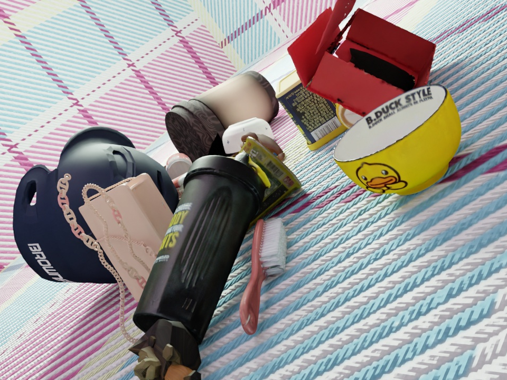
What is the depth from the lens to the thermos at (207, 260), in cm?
52.5
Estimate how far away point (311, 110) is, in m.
0.754
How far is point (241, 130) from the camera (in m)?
0.964
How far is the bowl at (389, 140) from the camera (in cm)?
45.8
